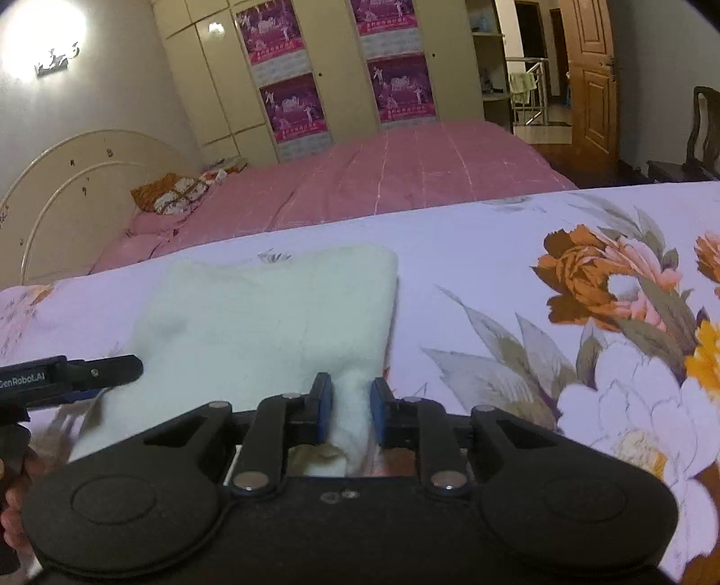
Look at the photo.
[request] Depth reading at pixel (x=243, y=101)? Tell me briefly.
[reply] Looking through the camera, pixel (x=243, y=101) is about 2.022 m away.
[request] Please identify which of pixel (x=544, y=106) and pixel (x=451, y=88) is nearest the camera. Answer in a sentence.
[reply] Between pixel (x=544, y=106) and pixel (x=451, y=88), the lens is nearest to pixel (x=451, y=88).
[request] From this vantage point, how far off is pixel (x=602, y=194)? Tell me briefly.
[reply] Measured from the camera, pixel (x=602, y=194) is 0.271 m away.
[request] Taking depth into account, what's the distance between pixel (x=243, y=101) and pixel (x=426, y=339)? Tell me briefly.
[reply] The distance separating pixel (x=243, y=101) and pixel (x=426, y=339) is roughly 2.541 m.
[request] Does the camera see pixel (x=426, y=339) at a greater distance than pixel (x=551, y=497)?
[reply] yes
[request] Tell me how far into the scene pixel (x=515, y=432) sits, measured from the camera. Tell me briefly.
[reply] The scene depth at pixel (x=515, y=432) is 0.076 m.
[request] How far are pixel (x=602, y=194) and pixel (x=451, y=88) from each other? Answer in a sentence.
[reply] The vector from pixel (x=602, y=194) to pixel (x=451, y=88) has a length of 2.244 m.
